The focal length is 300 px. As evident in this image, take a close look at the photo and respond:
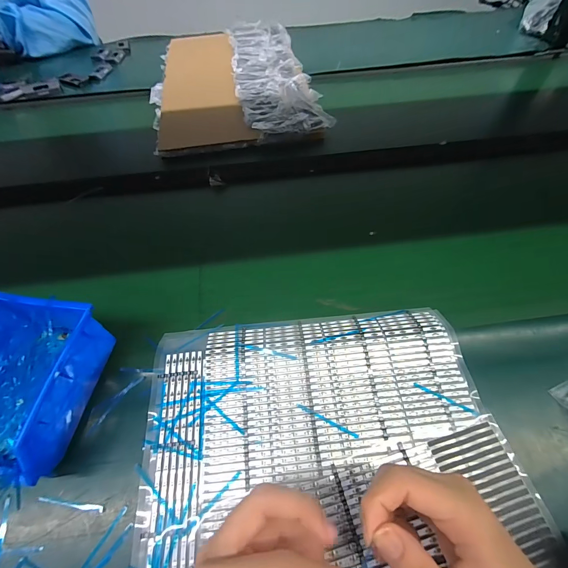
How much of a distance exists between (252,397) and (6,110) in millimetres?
860

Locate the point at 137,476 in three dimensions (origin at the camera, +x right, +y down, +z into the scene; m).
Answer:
(-0.128, 0.168, 0.264)

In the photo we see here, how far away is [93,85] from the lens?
0.715 metres

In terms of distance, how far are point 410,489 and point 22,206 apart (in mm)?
846

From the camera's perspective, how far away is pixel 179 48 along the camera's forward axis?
0.756 m

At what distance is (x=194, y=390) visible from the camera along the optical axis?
0.297 meters

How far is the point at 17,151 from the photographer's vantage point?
2.655ft

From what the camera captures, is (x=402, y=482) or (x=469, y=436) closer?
(x=402, y=482)

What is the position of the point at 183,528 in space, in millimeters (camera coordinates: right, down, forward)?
(-81, 196, 243)

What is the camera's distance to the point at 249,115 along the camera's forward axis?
55.5cm

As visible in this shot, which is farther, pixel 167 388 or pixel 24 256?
pixel 24 256

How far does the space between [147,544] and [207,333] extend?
0.597ft

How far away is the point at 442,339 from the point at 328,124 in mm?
421

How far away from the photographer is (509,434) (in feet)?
0.899

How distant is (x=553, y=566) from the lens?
9.03 inches

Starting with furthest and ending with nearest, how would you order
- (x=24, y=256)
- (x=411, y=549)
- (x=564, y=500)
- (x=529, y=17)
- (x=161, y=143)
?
(x=529, y=17)
(x=24, y=256)
(x=161, y=143)
(x=564, y=500)
(x=411, y=549)

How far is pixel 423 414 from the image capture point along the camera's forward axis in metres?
0.283

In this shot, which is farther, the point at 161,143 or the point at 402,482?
the point at 161,143

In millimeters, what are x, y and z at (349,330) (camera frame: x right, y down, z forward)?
(71, 50, 325)

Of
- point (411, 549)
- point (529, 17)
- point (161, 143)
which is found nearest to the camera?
point (411, 549)

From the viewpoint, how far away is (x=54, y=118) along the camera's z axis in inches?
28.82

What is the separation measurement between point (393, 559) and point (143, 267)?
43.2cm

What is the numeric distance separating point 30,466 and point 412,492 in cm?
27.7
